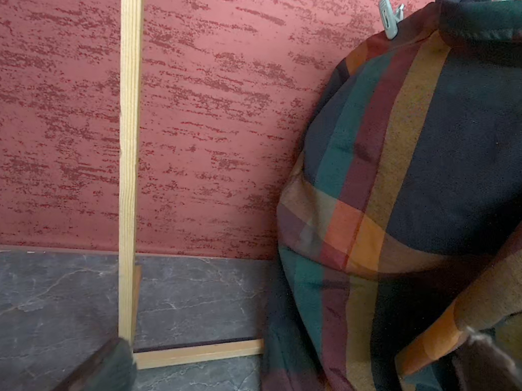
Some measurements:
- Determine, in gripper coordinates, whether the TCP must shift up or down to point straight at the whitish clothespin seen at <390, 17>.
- up
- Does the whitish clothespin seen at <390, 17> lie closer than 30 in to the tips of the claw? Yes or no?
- yes
